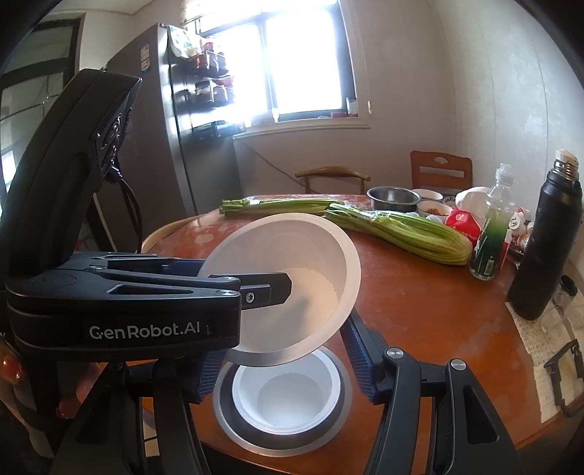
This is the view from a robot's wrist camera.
Operator: Tell me the distance between the camera and the spot at pixel (437, 227). Use cm. No need to be exact. Number only.
Robot: 40
Operator: Could you check which is nearer to the camera, the smaller white bowl located at (288, 398) or the fridge located at (197, 139)?
Robot: smaller white bowl
Operator: camera to the grey metal bowl located at (226, 413) distance pls
Use cm. No need to be exact. Number only.
Robot: 18
Operator: What's the distance to the spot at pixel (211, 361) from the camera position in cm? No need to be exact. Number only.
Robot: 8
